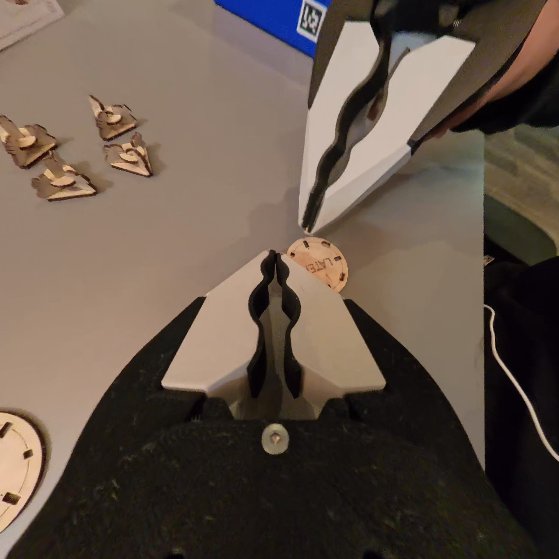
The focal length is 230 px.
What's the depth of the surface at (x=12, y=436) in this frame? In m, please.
0.110
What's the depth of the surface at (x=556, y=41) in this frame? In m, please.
0.135
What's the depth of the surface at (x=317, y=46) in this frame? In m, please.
0.126
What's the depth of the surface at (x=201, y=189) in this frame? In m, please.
0.189
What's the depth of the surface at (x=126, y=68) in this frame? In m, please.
0.218
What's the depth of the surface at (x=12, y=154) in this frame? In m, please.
0.151
